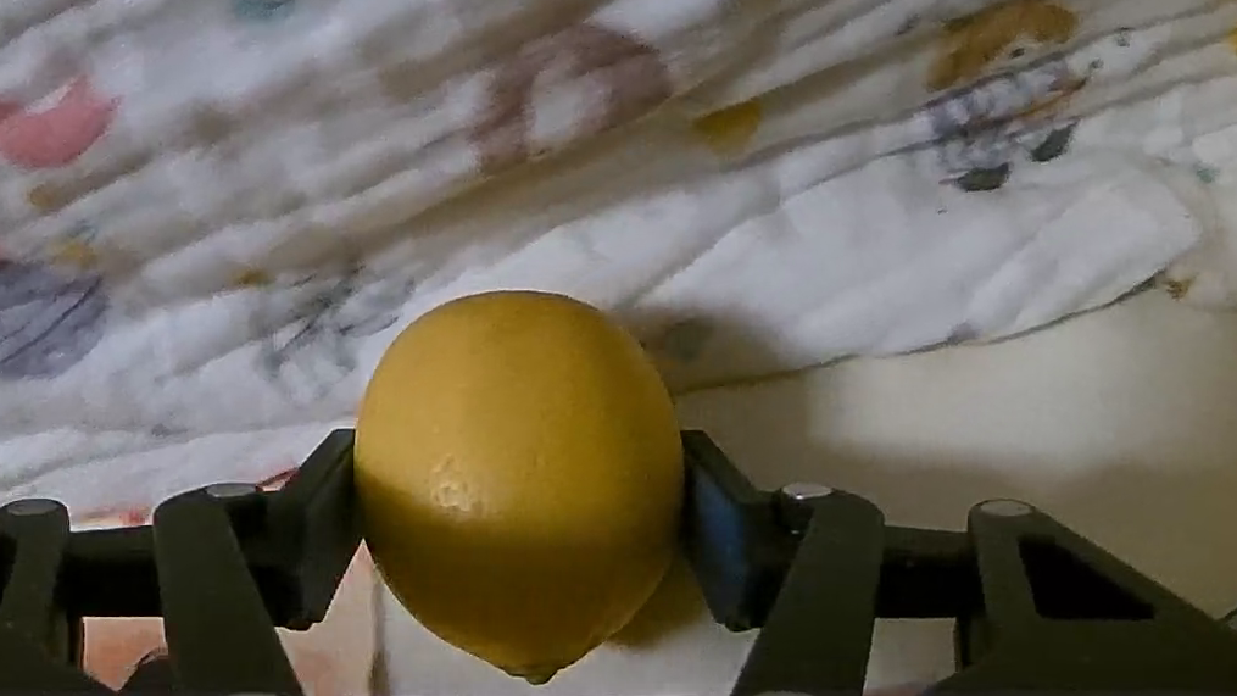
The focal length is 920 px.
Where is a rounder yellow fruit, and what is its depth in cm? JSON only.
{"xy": [519, 469], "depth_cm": 11.5}
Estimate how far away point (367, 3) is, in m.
0.142
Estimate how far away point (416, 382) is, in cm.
12.5
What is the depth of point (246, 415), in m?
0.193
